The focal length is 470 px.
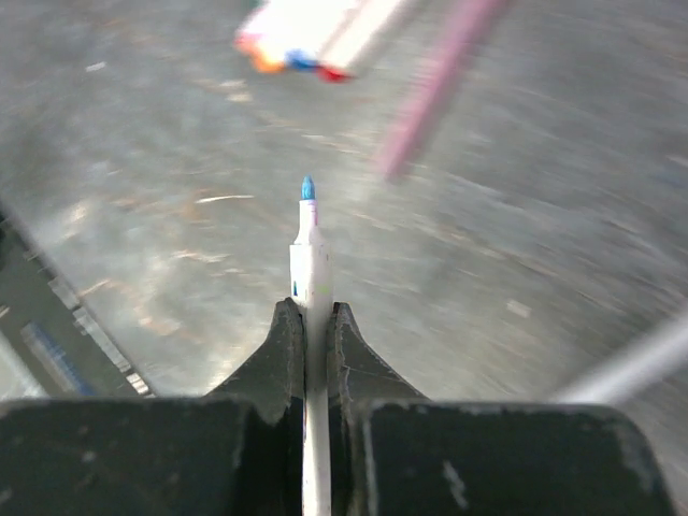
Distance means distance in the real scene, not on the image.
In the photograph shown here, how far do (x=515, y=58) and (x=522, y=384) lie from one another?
12.9 cm

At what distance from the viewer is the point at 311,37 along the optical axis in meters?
0.186

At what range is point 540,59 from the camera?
166mm

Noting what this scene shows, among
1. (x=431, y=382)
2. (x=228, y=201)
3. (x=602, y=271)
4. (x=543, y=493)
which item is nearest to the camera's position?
(x=543, y=493)

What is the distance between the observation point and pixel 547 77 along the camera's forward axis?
0.167 metres

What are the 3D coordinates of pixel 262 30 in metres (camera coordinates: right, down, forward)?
(-0.035, -0.099, 0.200)

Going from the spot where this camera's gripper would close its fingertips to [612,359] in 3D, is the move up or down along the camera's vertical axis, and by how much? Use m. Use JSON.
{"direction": "down", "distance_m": 0.021}

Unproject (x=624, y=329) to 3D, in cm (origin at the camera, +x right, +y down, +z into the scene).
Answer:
(10.3, 2.6, 17.5)

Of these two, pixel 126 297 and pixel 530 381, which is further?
pixel 126 297

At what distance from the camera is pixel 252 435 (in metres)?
0.038

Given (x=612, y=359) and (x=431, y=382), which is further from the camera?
(x=431, y=382)

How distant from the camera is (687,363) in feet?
0.552

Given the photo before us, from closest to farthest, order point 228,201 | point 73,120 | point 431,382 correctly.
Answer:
point 431,382 < point 228,201 < point 73,120

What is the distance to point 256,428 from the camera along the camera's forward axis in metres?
0.039

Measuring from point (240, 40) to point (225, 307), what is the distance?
0.469 feet

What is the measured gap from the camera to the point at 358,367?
3.61 inches

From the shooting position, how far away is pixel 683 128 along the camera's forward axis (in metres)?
0.153

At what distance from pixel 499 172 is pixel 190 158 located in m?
0.162

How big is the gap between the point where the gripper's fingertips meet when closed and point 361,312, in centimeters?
7.8

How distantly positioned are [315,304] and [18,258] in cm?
34.1

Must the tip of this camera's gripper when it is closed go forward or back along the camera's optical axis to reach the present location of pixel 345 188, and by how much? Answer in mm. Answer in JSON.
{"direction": "forward", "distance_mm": 64}

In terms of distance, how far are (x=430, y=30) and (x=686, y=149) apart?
0.097 metres

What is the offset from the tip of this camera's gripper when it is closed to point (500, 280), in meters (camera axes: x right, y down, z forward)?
(0.071, -0.008, 0.042)

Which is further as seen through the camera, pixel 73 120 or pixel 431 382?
pixel 73 120

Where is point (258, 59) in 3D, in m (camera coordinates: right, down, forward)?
(-0.041, -0.094, 0.218)

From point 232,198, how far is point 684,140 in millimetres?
192

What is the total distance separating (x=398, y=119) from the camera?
195 mm
